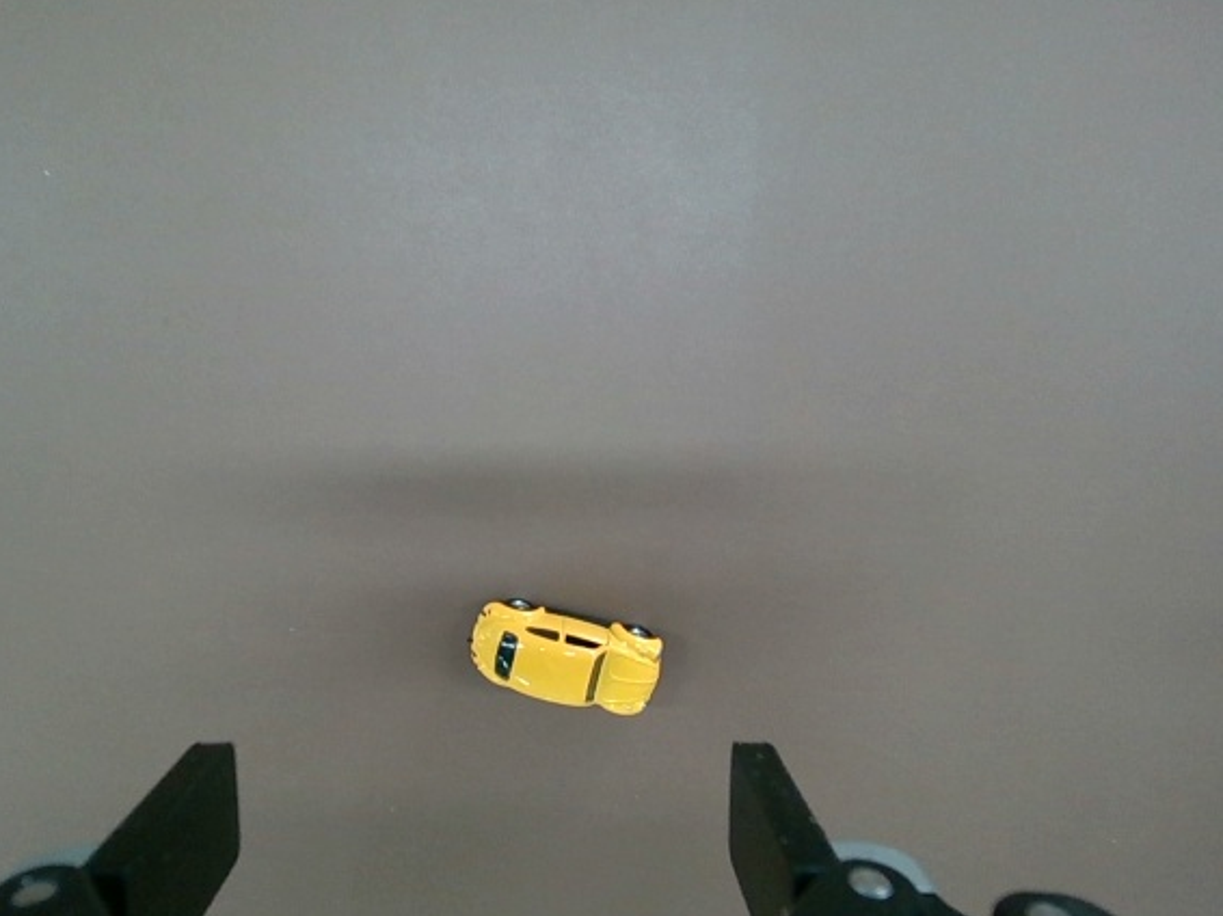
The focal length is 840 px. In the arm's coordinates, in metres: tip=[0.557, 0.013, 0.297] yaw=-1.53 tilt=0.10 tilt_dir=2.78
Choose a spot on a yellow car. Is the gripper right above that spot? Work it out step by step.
Yellow car: pixel (554, 655)
Spot straight below the gripper: (541, 456)
Offset right in the picture ≈ 0.005 m
Offset up in the picture ≈ -0.100 m
Picture right, in the arm's axes = (cos(yaw), sin(yaw)) = (cos(-1.53), sin(-1.53)) = (0.041, -0.999)
Picture up, in the arm's axes = (-sin(yaw), cos(yaw)) = (0.999, 0.041)
Move = offset right · picture right + offset up · picture up = 0.005 · (0.041, -0.999) + (-0.100) · (0.999, 0.041) = (-0.100, -0.009) m
Target = tip + move = (0.557, 0.013) + (-0.100, -0.009) = (0.457, 0.004) m
Length of the move = √((-0.100)² + (-0.009)²) = 0.100 m
Lined up (within 0.02 m)? 0.100 ≥ 0.02, so no
